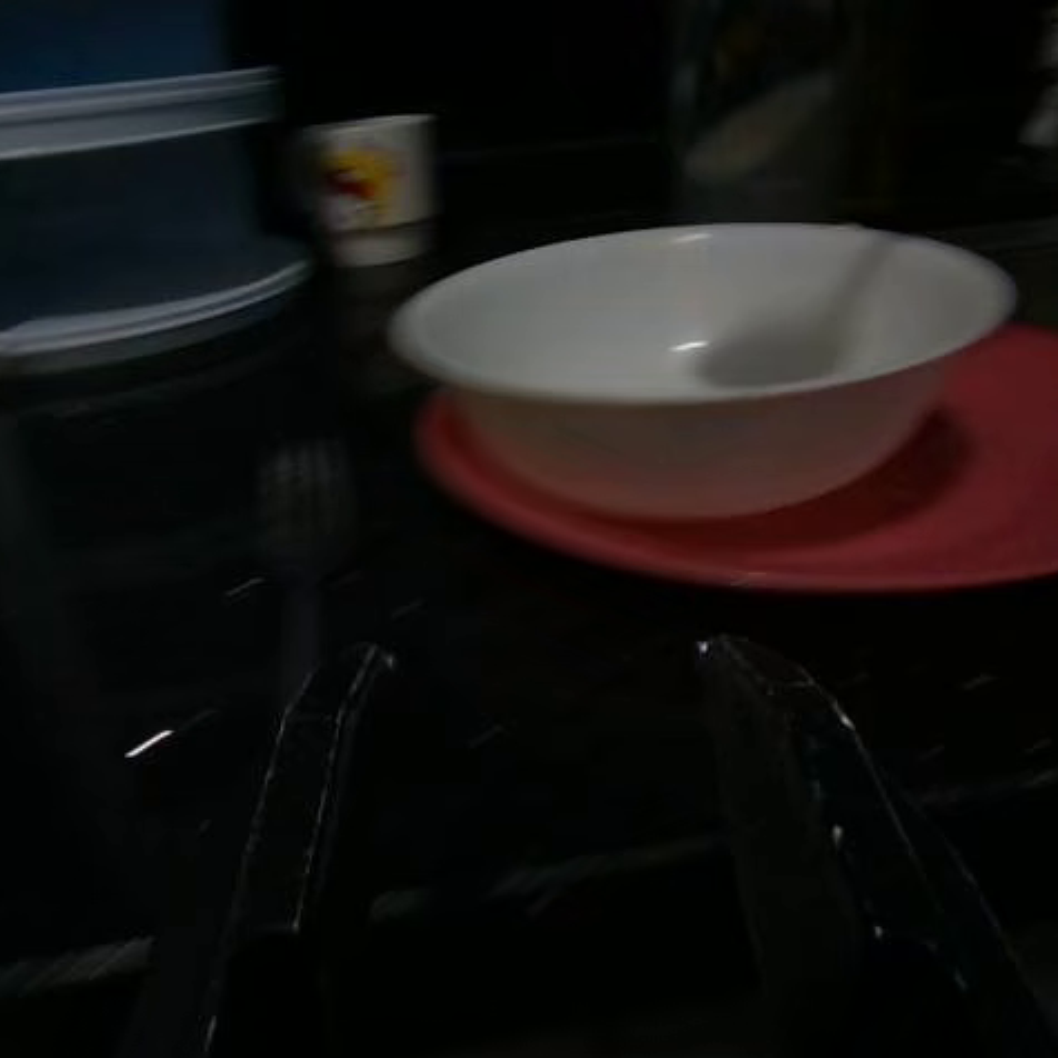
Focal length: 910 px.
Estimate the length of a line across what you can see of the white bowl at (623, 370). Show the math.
True size ~ 12.5 cm
Opposite edges: (424, 370), (943, 370)
Size in pixels = 943 - 424 = 519 px
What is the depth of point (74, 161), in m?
0.464
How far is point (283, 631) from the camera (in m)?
0.227
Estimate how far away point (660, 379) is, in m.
0.310
